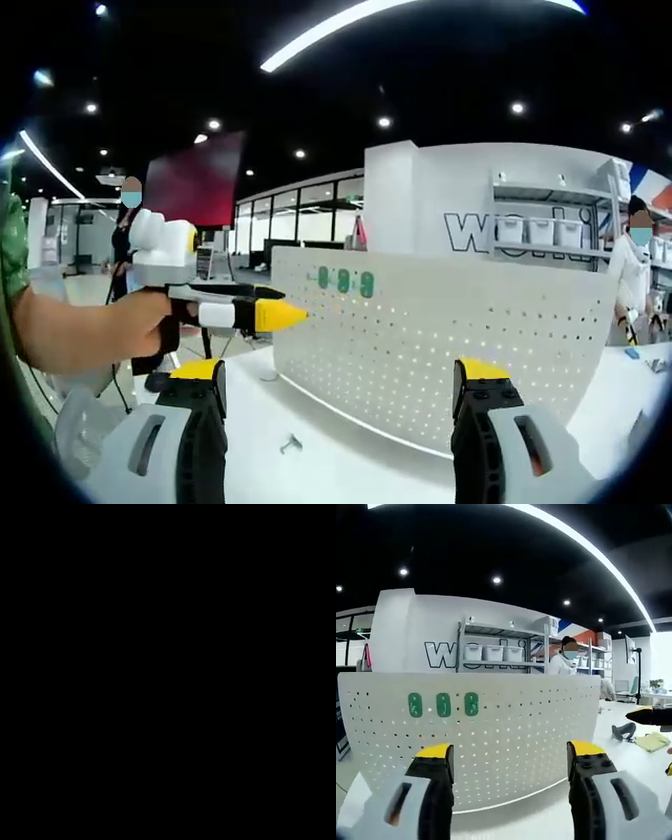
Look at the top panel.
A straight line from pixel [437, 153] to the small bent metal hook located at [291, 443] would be 10 feet long.
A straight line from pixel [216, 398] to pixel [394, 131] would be 11 feet long.
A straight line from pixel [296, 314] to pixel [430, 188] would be 9 feet long.
